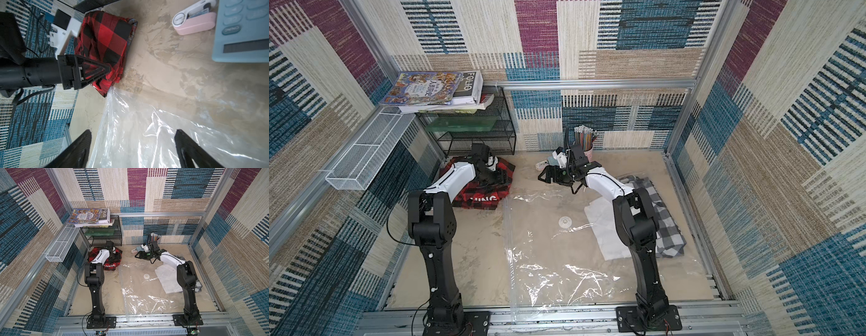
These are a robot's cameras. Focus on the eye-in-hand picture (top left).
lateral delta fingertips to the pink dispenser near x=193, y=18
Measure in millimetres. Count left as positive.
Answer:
-105
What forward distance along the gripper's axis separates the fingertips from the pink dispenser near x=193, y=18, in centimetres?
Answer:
13.3
